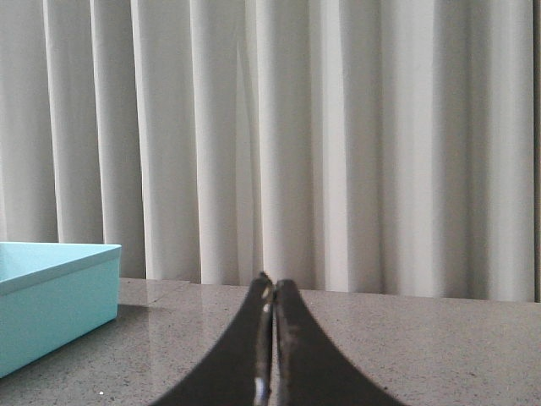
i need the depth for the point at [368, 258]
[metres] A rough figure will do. 0.68 metres
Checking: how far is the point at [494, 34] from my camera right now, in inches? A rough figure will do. 24 inches
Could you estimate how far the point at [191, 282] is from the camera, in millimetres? 790 millimetres
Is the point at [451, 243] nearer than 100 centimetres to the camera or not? Yes
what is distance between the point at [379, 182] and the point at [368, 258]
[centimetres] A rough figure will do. 13 centimetres
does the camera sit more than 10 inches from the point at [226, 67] Yes
